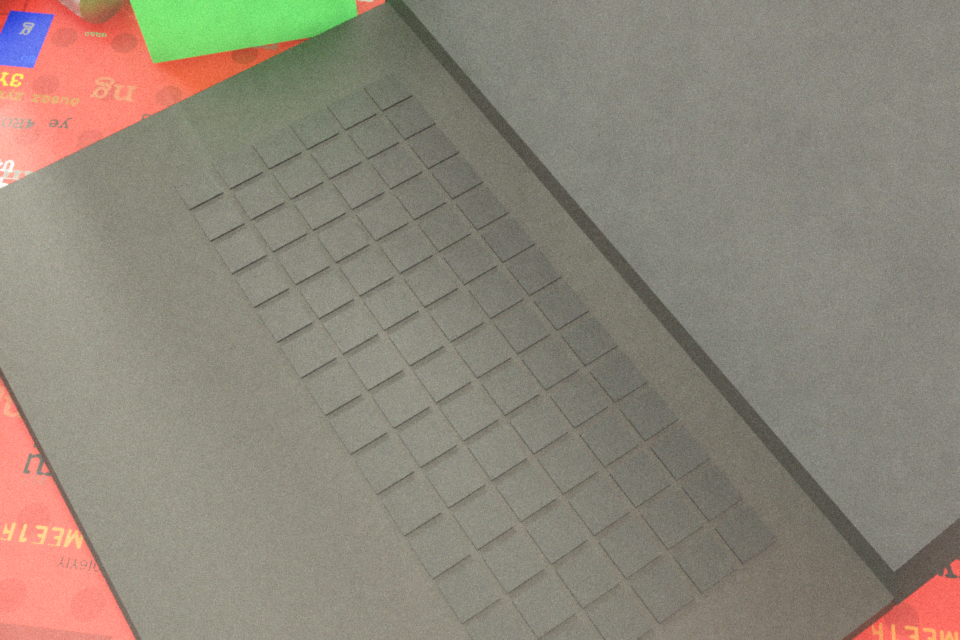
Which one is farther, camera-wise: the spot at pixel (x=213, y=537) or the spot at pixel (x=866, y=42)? the spot at pixel (x=213, y=537)
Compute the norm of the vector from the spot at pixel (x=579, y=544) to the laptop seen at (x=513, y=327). 91 millimeters
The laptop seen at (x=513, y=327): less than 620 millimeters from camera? yes
